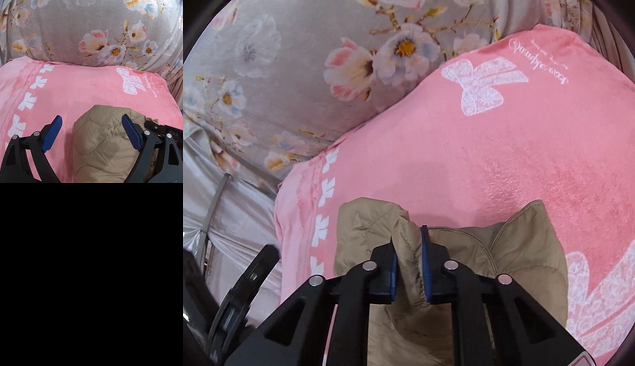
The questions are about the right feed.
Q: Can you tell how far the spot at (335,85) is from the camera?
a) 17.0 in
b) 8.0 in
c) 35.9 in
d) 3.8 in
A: a
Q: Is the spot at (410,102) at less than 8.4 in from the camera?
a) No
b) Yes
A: a
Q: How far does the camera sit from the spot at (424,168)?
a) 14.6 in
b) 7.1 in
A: a
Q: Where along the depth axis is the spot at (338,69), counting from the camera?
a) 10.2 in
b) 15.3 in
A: b
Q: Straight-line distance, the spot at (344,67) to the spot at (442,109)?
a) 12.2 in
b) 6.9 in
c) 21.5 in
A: a
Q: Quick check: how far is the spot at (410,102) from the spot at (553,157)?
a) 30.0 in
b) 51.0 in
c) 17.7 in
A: c
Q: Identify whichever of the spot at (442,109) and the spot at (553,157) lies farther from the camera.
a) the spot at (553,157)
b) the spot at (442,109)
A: b
